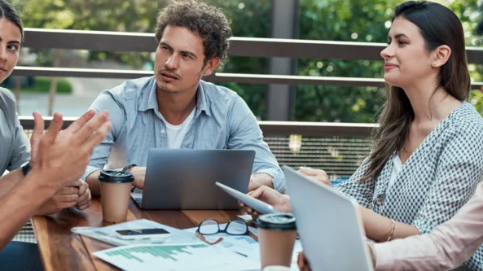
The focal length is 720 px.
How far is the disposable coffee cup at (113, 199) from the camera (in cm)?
177.1
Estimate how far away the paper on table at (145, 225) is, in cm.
164.2
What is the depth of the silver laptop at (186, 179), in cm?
191.1
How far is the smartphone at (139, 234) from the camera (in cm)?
159.2
